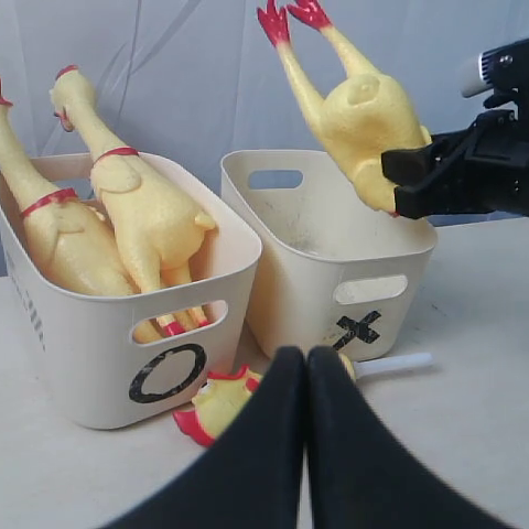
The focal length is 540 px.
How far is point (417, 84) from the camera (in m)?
0.871
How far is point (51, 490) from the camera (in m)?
0.394
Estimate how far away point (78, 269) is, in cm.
46.9
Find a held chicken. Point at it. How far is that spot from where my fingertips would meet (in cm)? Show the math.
Where the fingertips would meet: at (309, 384), depth ≈ 12.0 cm
Held chicken: at (364, 121), depth ≈ 43.2 cm
Forward = object depth − fingertip depth = 43.2 − 12.0 = 31.2 cm
Right of the fingertips ≈ 4.8 cm
Down from the fingertips ≈ -12.6 cm
Total distance = √(forward² + right² + down²) = √(31.2² + 4.8² + (-12.6)²) = 34.0 cm
